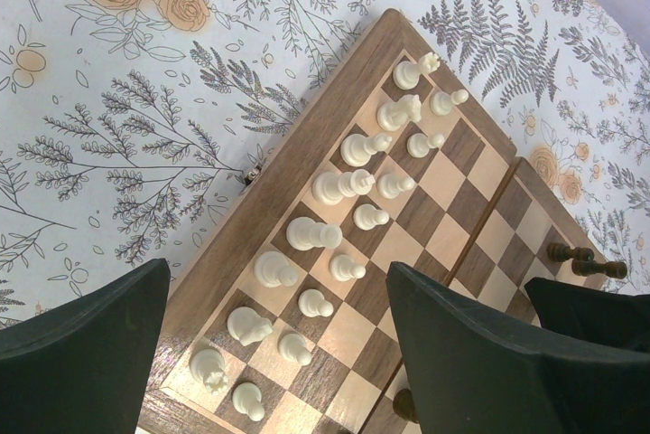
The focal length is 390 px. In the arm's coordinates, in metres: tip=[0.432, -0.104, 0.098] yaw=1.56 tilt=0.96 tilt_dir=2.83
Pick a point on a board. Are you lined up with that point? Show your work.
Board: at (324, 397)
Spot straight below the gripper: (234, 258)
Gap right in the image ≈ 0.055 m
Gap up in the image ≈ -0.084 m
Image right, in the arm's axes = (cos(yaw), sin(yaw)) = (cos(1.56), sin(1.56)) = (0.011, 1.000)
Image up, in the arm's axes = (-sin(yaw), cos(yaw)) = (-1.000, 0.011)
Move = gap right × image right + gap up × image up = 0.055 × (0.011, 1.000) + (-0.084) × (-1.000, 0.011) = (0.085, 0.054) m
Target = tip + move = (0.432, -0.104) + (0.085, 0.054) = (0.517, -0.050) m
Length of the move = √(0.085² + 0.054²) = 0.101 m
Lined up (within 0.02 m)? 0.101 ≥ 0.02, so no
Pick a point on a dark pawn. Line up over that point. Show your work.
Dark pawn: at (561, 252)
Spot straight below the gripper: (234, 258)
Gap right in the image ≈ 0.257 m
Gap up in the image ≈ -0.002 m
Image right, in the arm's axes = (cos(yaw), sin(yaw)) = (cos(1.56), sin(1.56)) = (0.011, 1.000)
Image up, in the arm's axes = (-sin(yaw), cos(yaw)) = (-1.000, 0.011)
Move = gap right × image right + gap up × image up = 0.257 × (0.011, 1.000) + (-0.002) × (-1.000, 0.011) = (0.005, 0.257) m
Target = tip + move = (0.432, -0.104) + (0.005, 0.257) = (0.437, 0.153) m
Length of the move = √(0.005² + 0.257²) = 0.257 m
Already lined up (within 0.02 m)? 0.257 ≥ 0.02, so no
